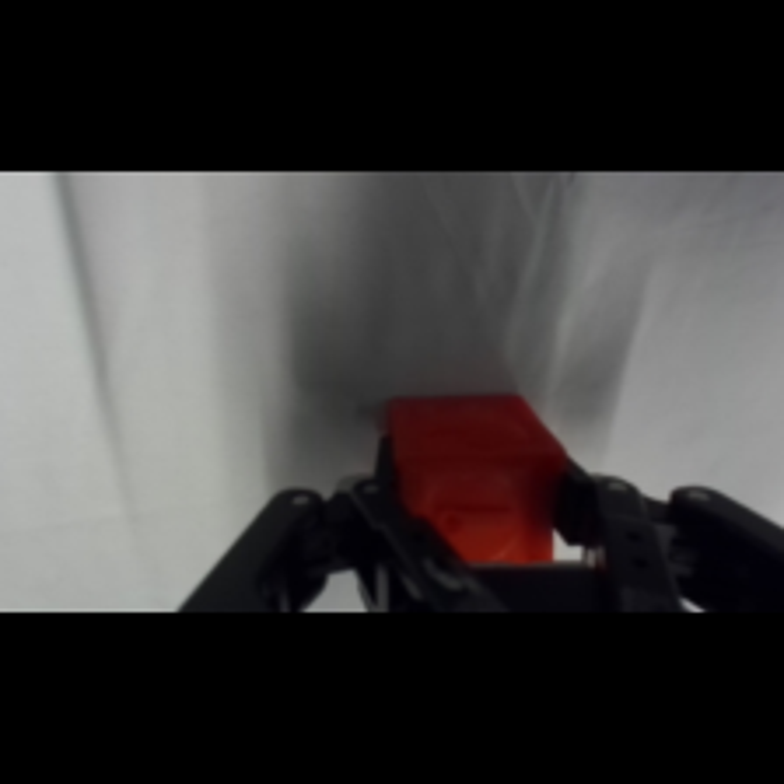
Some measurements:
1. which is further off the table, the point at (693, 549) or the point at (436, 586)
The point at (436, 586).
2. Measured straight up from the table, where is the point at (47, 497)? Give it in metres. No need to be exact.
0.00 m.
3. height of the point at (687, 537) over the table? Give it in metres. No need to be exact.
0.07 m.
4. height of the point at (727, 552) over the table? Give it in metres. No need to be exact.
0.08 m.
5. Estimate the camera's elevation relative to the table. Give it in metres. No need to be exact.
0.16 m.
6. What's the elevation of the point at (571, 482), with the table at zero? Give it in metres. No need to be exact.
0.06 m.
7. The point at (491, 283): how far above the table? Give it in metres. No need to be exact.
0.00 m.
